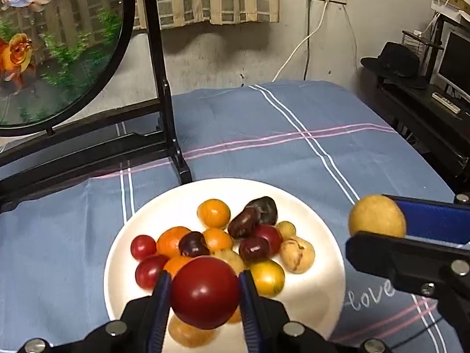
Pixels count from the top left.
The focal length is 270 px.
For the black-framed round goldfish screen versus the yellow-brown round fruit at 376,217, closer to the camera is the yellow-brown round fruit.
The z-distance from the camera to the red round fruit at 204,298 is 104 millimetres.
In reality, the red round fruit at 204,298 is 29 millimetres wide.
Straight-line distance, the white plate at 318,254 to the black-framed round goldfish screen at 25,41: 428 millimetres.
